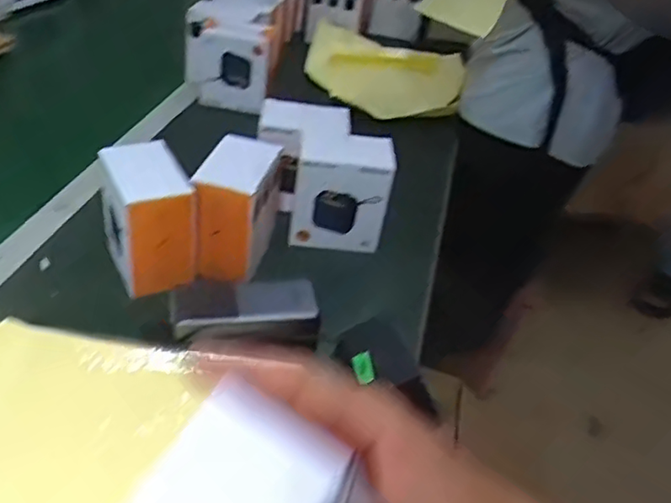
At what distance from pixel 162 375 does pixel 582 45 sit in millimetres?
684

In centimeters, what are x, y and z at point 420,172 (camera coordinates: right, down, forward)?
(13.7, -12.9, 103.3)

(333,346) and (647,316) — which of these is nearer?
(333,346)

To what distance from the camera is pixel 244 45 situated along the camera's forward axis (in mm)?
868

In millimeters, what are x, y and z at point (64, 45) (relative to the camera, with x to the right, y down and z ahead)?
(-566, -432, 1285)

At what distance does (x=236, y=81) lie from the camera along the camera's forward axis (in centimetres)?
89.2

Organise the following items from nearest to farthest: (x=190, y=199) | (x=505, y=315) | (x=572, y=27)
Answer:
1. (x=190, y=199)
2. (x=572, y=27)
3. (x=505, y=315)

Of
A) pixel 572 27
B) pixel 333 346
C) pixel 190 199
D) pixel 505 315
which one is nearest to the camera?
pixel 333 346

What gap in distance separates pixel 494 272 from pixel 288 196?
3.385ft

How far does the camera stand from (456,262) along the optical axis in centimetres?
168.3

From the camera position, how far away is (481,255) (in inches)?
63.95

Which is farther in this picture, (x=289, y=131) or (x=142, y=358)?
(x=289, y=131)

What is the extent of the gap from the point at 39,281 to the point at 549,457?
1.60 meters

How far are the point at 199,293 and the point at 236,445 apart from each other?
0.33 m

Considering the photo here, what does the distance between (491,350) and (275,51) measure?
1111mm

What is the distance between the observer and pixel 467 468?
0.950ft

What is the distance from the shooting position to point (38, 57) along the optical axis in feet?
3.97

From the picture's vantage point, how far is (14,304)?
566 millimetres

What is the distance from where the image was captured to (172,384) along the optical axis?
1.688 ft

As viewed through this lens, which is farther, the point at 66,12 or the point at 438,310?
the point at 438,310

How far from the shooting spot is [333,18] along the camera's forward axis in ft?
3.77

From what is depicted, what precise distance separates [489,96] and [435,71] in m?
0.11

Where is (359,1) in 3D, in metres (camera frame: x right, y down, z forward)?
(0.040, -0.437, 1.108)
